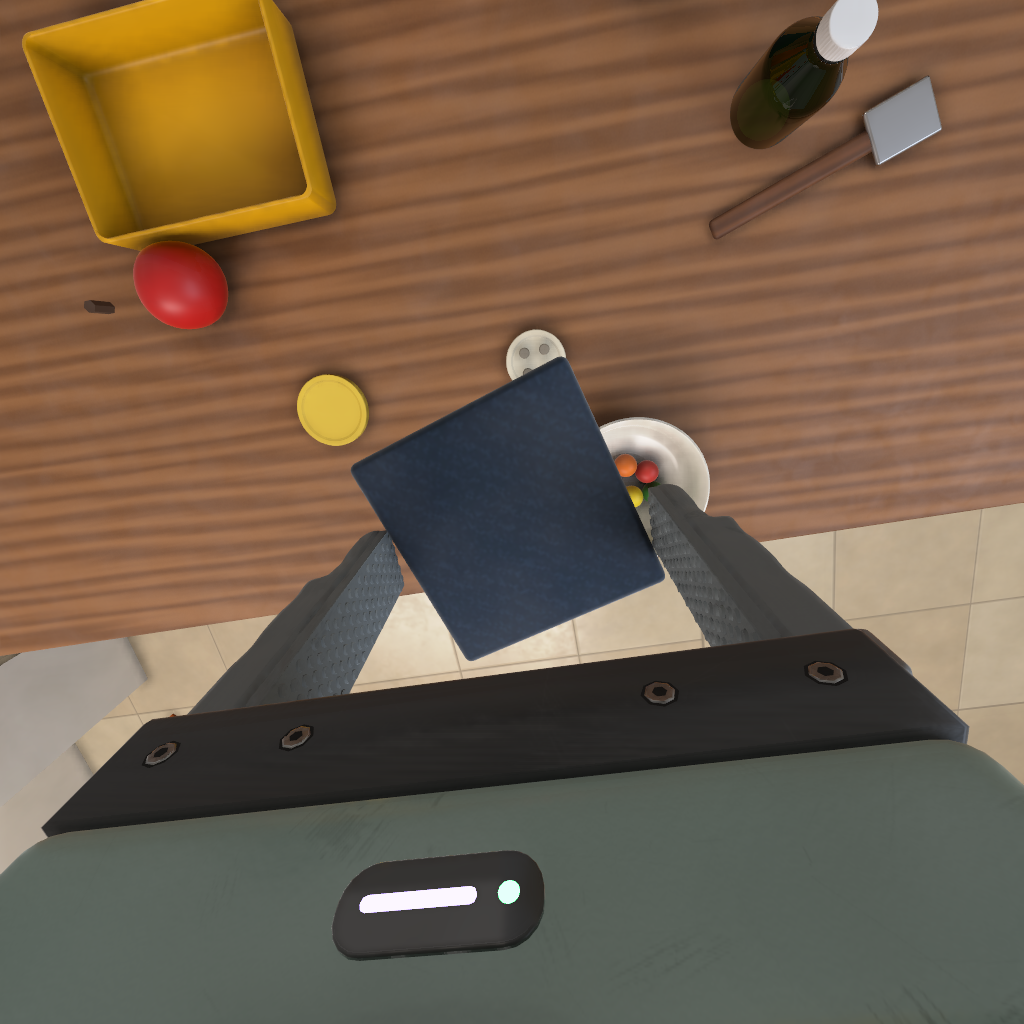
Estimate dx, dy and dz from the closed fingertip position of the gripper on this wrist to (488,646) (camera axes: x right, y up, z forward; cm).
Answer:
(-1.2, -4.3, 0.9)

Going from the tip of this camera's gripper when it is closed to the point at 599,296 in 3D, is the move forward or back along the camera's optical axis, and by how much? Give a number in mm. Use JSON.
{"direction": "forward", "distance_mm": 301}

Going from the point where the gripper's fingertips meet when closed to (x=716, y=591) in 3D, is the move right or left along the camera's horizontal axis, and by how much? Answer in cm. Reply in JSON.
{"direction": "right", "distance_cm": 4.3}

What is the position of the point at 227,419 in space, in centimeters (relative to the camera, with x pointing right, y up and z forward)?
(-31.0, 10.1, 54.2)

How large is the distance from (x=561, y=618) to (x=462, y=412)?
8.5 centimetres

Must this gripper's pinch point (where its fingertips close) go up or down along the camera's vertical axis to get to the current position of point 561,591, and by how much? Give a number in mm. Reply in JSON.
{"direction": "down", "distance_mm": 20}

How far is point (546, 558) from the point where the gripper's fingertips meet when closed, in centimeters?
1.2

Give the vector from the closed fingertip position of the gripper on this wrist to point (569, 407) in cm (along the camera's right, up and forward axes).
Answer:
(1.6, 4.4, -2.1)

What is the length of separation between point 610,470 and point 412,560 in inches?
3.10

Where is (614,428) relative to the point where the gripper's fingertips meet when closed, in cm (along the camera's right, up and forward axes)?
(10.0, 9.4, 31.4)

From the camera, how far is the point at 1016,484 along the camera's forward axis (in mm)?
528

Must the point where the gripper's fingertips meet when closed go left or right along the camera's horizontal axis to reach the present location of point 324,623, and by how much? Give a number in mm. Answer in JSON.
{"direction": "left", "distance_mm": 51}

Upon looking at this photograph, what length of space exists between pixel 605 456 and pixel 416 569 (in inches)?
3.16

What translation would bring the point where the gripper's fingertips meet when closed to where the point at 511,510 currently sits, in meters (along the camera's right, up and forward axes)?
(-0.003, 0.010, -0.009)

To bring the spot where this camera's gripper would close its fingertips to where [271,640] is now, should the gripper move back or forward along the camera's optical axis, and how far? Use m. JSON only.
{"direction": "back", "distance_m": 0.065}

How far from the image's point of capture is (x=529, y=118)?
17.41 inches

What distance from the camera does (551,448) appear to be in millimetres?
169

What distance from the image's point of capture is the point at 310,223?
0.48 metres

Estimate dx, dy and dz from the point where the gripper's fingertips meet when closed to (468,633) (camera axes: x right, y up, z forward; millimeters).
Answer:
(-20, -37, 8)

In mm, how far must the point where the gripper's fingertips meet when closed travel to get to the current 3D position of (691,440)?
344
